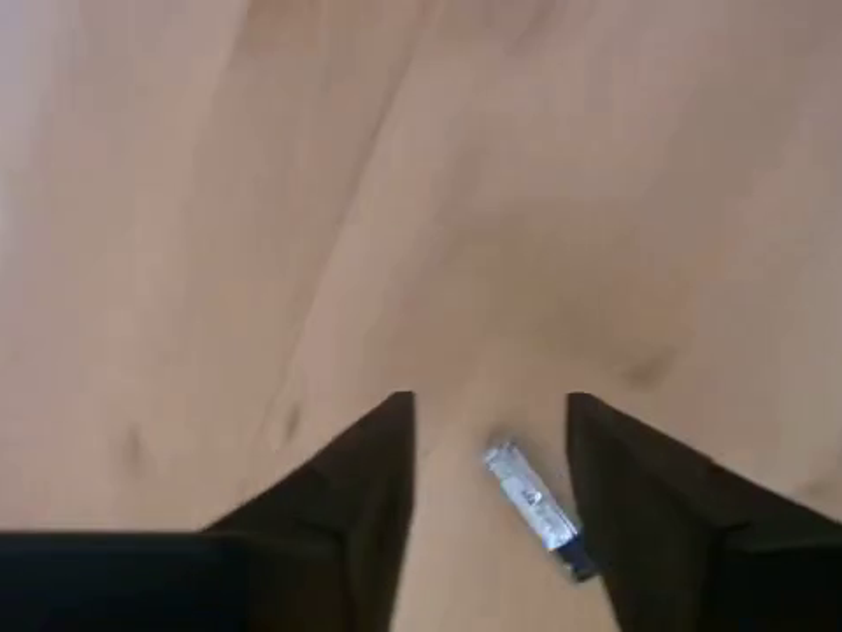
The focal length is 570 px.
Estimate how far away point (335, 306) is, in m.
0.160
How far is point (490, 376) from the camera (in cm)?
15.5
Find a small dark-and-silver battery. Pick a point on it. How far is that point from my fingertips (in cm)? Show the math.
Where the fingertips would meet: at (501, 421), depth ≈ 11.0 cm
Small dark-and-silver battery: at (551, 524), depth ≈ 15.6 cm
Ahead = object depth - fingertip depth = 15.6 - 11.0 = 4.6 cm
Right of the fingertips ≈ 1.8 cm
Down from the fingertips ≈ 3.7 cm
Total distance = sqrt(ahead^2 + right^2 + down^2) = sqrt(4.6^2 + 1.8^2 + 3.7^2) = 6.2 cm
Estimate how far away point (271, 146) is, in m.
0.158
